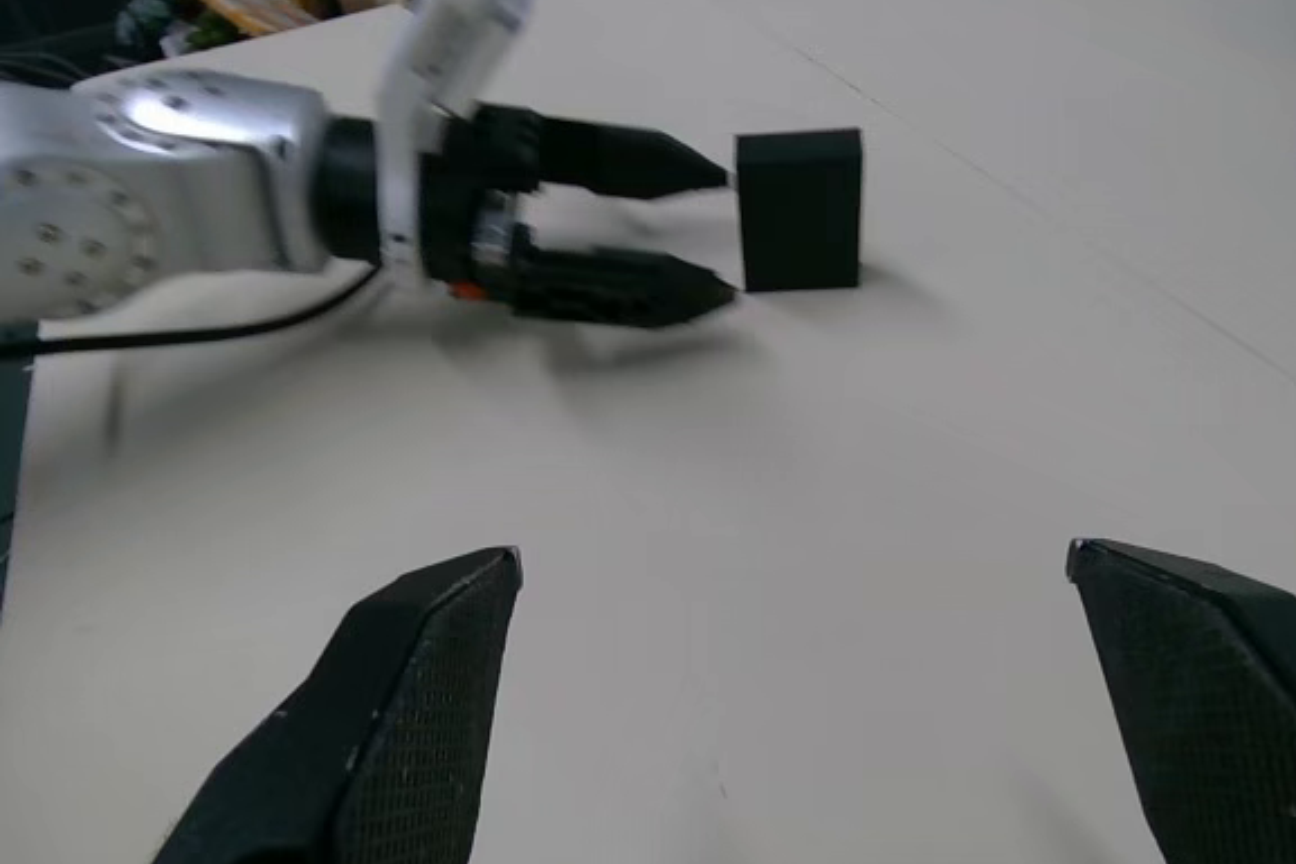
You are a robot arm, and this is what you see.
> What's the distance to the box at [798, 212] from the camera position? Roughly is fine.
roughly 0.31 m
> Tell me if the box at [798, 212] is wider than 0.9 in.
yep
